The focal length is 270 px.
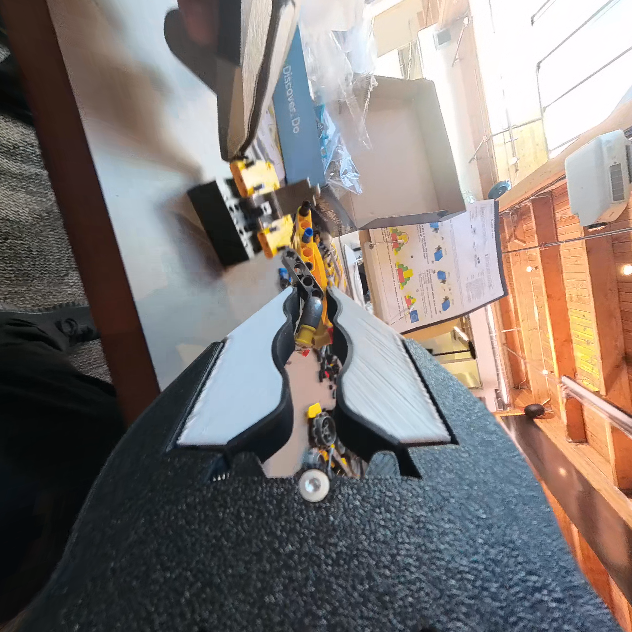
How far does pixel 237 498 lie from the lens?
0.162 feet

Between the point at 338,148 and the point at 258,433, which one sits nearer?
the point at 258,433

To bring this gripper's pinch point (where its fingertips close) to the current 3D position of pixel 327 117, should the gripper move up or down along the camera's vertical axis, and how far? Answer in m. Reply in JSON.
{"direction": "up", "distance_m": 0.294}

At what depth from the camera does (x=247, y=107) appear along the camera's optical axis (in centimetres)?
17.5

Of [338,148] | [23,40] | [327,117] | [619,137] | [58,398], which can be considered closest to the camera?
[23,40]

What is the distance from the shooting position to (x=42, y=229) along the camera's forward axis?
656mm

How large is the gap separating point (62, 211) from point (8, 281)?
0.709 m

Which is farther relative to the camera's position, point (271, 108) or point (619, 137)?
point (619, 137)

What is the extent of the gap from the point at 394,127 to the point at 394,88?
7.5 cm

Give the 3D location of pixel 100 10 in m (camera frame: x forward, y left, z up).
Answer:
(0.143, 0.116, 0.164)

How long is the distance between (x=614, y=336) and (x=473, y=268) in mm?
4724

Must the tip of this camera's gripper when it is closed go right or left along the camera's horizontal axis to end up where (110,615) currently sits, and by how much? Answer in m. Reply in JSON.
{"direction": "left", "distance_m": 0.028}

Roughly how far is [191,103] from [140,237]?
0.135 metres

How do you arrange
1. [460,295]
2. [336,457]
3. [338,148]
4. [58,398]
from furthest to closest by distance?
[460,295]
[338,148]
[336,457]
[58,398]

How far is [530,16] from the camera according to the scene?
4.651 meters

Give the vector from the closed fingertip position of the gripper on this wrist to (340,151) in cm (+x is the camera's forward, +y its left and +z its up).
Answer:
(37.7, -4.9, 31.4)

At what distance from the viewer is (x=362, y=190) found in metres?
0.579

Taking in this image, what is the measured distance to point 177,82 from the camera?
0.192m

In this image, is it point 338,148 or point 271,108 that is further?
point 338,148

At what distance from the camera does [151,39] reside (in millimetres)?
175

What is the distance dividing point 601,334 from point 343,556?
541.4 centimetres

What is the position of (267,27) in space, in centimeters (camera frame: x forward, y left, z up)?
(15.6, 2.9, 17.0)

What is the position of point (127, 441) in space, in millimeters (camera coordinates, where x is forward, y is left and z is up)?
(63, 45, -30)

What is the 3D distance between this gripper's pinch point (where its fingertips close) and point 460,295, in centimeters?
68.2

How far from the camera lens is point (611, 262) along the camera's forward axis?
11.602 ft

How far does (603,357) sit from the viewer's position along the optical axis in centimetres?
374.4

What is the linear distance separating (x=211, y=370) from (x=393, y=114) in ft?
2.499
